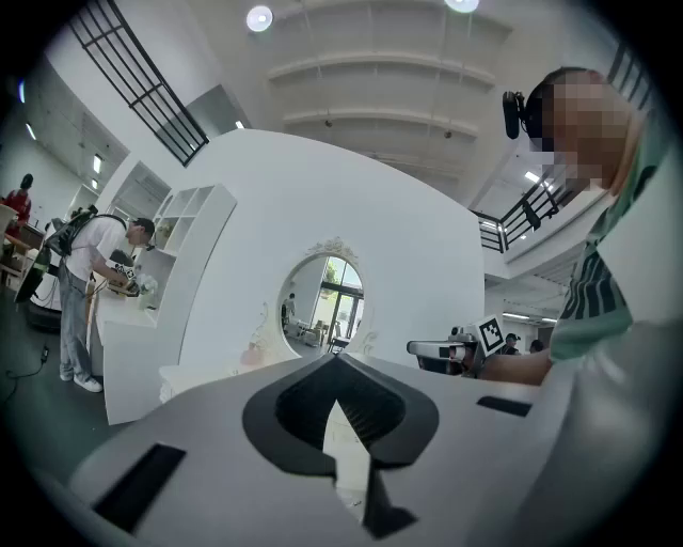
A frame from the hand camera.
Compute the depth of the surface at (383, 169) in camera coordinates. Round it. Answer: 43 inches
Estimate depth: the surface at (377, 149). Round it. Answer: 147 inches
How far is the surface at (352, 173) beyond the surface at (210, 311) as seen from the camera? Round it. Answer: 8 inches
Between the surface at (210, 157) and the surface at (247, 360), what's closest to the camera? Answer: the surface at (247, 360)
